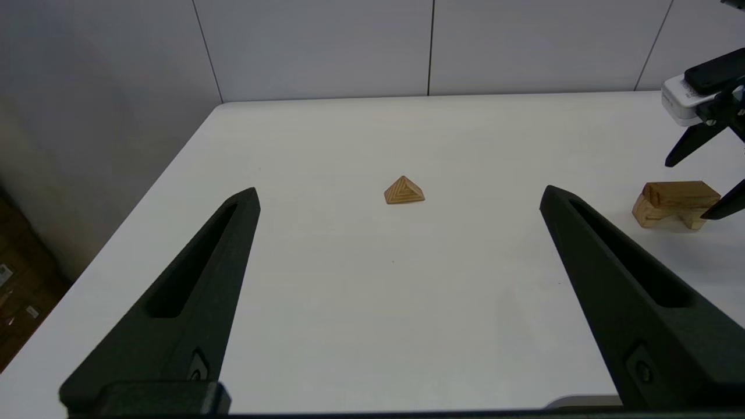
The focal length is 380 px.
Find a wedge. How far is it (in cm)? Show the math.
Location: (404, 191)
Opposite edges: (384, 192), (419, 187)
Span in the image = sqrt((419 - 384)^2 + (192 - 187)^2) = 35 px
True span: about 4.4 cm
Depth = focal length * true span / span in the image = 380 * 4.4 / 35 = 47.8 cm
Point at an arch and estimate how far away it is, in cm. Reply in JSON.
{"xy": [645, 213], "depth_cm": 40.9}
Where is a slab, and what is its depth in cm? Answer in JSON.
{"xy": [678, 194], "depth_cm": 39.1}
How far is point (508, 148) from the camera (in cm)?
55.7
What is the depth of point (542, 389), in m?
0.285
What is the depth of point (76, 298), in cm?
35.9
